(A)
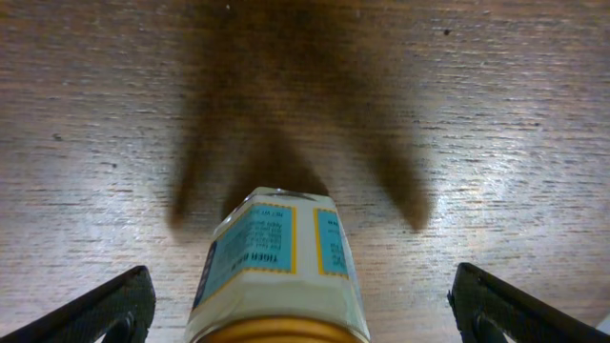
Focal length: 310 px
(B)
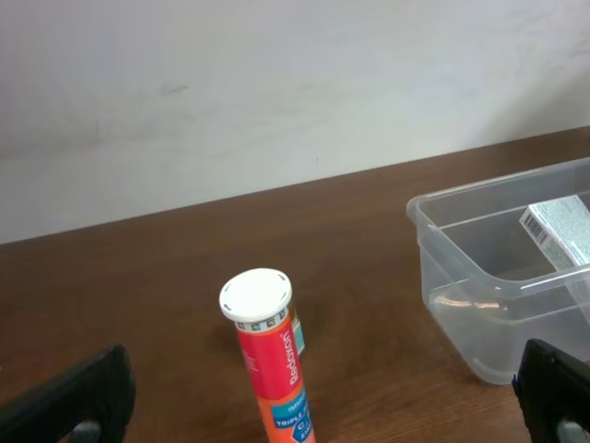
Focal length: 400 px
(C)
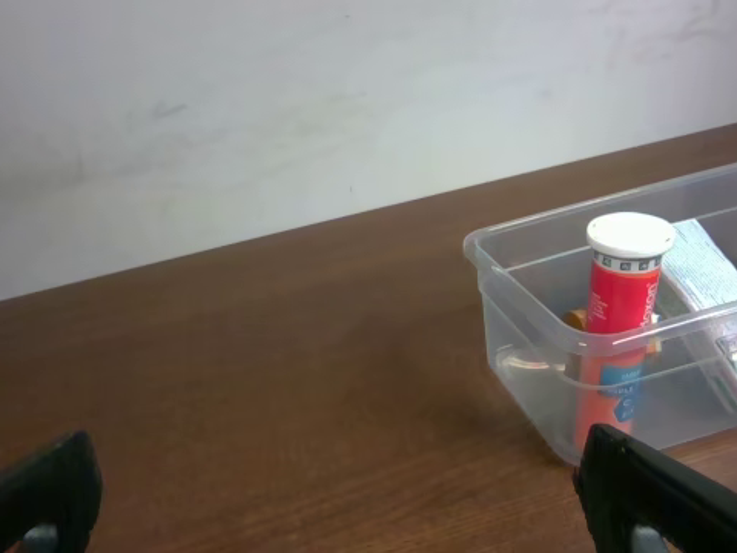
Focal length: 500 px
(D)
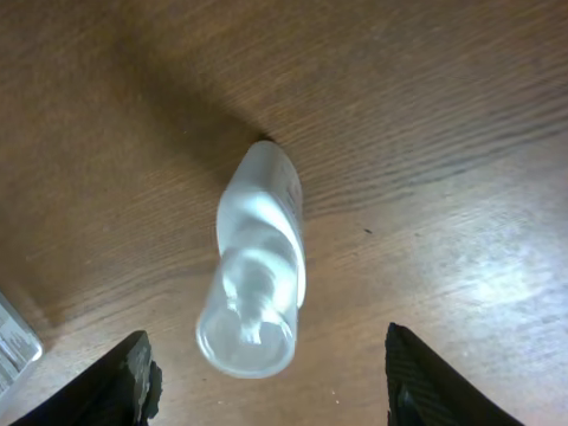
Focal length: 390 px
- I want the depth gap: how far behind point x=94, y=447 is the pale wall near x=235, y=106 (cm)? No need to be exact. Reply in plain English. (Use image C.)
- Behind point x=94, y=447, at a greater camera distance, sits the pale wall near x=235, y=106, by 20 cm.
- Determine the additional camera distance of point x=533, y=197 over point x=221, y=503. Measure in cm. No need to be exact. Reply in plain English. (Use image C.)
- Seen from the camera, point x=533, y=197 lies further off than point x=221, y=503 by about 31 cm.
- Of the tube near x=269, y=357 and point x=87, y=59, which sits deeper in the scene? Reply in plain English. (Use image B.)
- Measured from the camera, the farther of the tube near x=269, y=357 and point x=87, y=59 is point x=87, y=59.
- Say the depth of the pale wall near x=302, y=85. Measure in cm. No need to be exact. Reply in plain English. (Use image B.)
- The pale wall near x=302, y=85 lies at roughly 58 cm from the camera.
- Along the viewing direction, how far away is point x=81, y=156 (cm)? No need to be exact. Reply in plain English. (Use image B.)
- Along the camera's viewing axis, point x=81, y=156 is 58 cm out.
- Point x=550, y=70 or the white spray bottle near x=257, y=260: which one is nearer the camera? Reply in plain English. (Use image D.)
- Between point x=550, y=70 and the white spray bottle near x=257, y=260, the one closer to the camera is the white spray bottle near x=257, y=260.
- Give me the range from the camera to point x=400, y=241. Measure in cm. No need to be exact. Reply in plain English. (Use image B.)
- Point x=400, y=241 has a depth from the camera of 45 cm.
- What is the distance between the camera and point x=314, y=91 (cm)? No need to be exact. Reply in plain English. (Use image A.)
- Measured from the camera, point x=314, y=91 is 8 cm away.
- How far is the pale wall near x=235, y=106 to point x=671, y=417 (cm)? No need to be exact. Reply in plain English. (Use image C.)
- In the real scene, the pale wall near x=235, y=106 and point x=671, y=417 are separated by 49 cm, point to point.
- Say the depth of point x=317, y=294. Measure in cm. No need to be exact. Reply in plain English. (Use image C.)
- Point x=317, y=294 lies at roughly 48 cm from the camera.
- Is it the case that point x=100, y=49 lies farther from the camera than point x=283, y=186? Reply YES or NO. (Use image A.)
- NO
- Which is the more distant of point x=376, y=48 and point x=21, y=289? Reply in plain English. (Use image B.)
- Comparing point x=21, y=289 and point x=376, y=48, the more distant object is point x=376, y=48.
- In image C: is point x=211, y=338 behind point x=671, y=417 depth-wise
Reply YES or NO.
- YES
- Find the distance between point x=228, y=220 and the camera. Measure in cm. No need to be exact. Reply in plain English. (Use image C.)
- From where the picture was taken, point x=228, y=220 is about 60 cm away.
